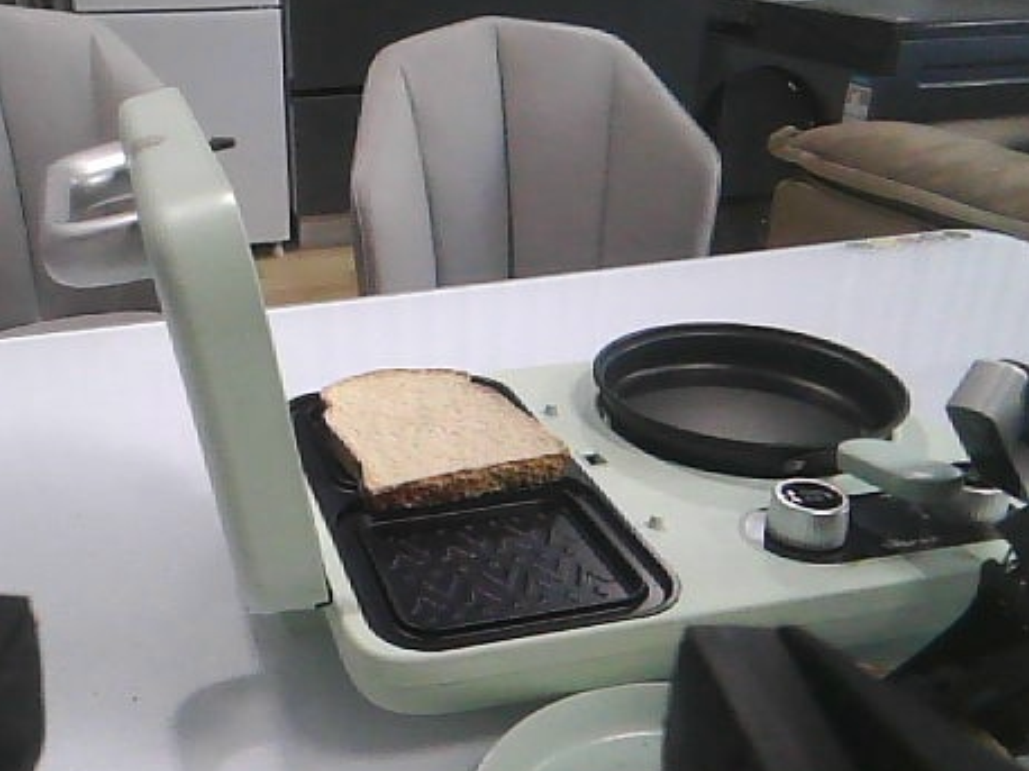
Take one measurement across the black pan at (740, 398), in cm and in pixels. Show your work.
True span ≈ 16.5 cm
Edge pixels: (598, 400), (908, 400)
Apparent span = 908 − 598 = 310 px
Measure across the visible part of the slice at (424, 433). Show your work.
True span ≈ 10.5 cm
Edge pixels: (338, 447), (531, 418)
Apparent span = √((531 − 338)² + (447 − 418)²) = 195 px
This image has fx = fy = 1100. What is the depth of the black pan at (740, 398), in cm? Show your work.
Depth = focal length × true span ÷ apparent span = 1100 × 16.5 ÷ 310 = 58.5 cm
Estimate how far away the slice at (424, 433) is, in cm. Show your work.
Depth = focal length × true span ÷ apparent span = 1100 × 10.5 ÷ 195 = 59.2 cm
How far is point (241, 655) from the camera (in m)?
0.525
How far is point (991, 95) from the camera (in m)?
2.061
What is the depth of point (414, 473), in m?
0.532
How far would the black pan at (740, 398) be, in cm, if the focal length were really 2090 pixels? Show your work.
Depth = focal length × true span ÷ apparent span = 2090 × 16.5 ÷ 310 = 111.2 cm
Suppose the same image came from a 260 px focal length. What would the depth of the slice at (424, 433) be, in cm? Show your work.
Depth = focal length × true span ÷ apparent span = 260 × 10.5 ÷ 195 = 14.0 cm
